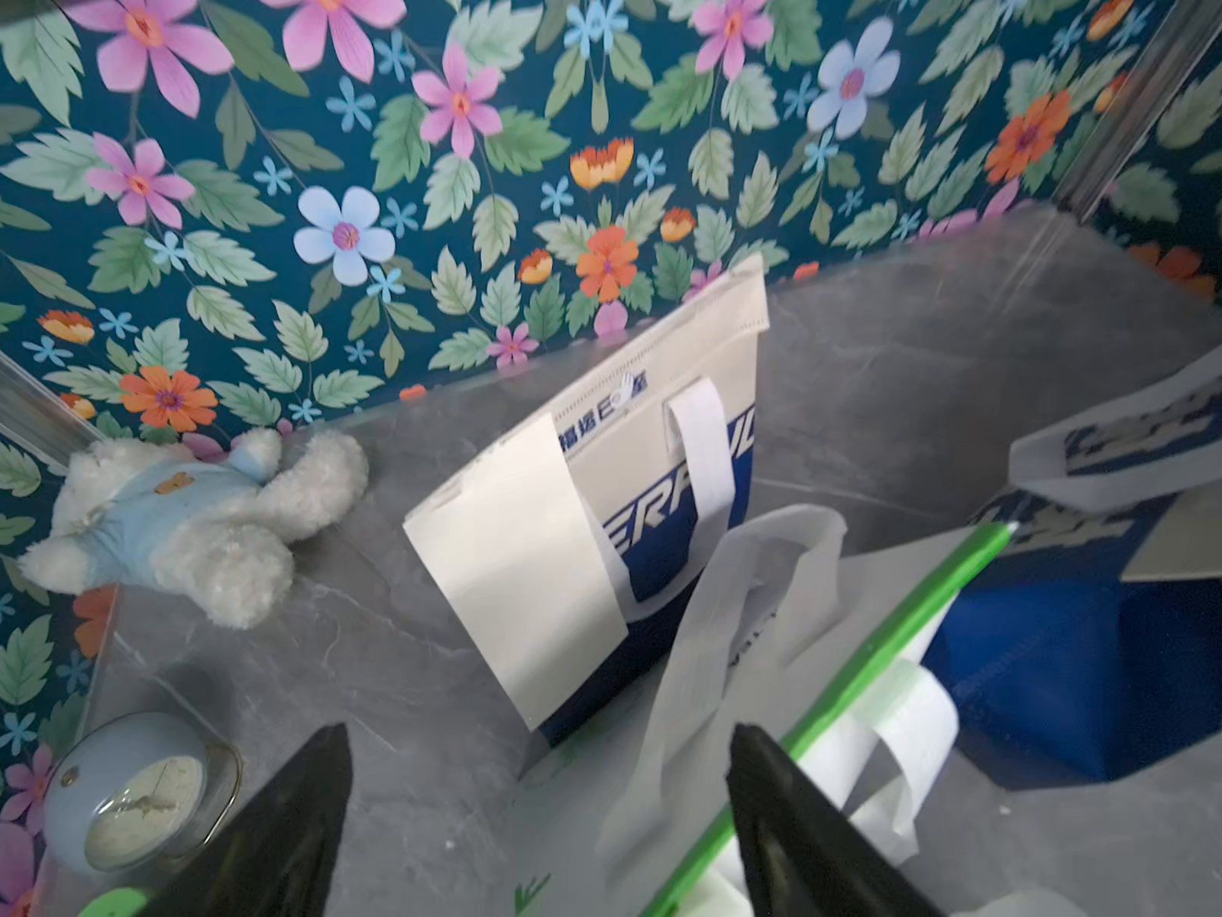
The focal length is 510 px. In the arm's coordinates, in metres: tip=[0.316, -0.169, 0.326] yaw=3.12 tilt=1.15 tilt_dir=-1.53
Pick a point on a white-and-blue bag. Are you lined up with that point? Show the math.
White-and-blue bag: pixel (696, 396)
Spot straight below the gripper: (609, 857)
Error right in the image ≈ 0.063 m
Error up in the image ≈ 0.158 m
Image right, in the arm's axes = (cos(yaw), sin(yaw)) = (cos(3.12), sin(3.12)) = (-1.000, 0.022)
Image up, in the arm's axes = (-sin(yaw), cos(yaw)) = (-0.022, -1.000)
Move = error right * image right + error up * image up = 0.063 * (-1.000, 0.022) + 0.158 * (-0.022, -1.000) = (-0.066, -0.157) m
New position = tip + move = (0.316, -0.169) + (-0.066, -0.157) = (0.250, -0.326) m
Length of the move = sqrt((-0.066)^2 + (-0.157)^2) = 0.170 m
Lined up (within 0.02 m)? 0.170 >= 0.02, so no
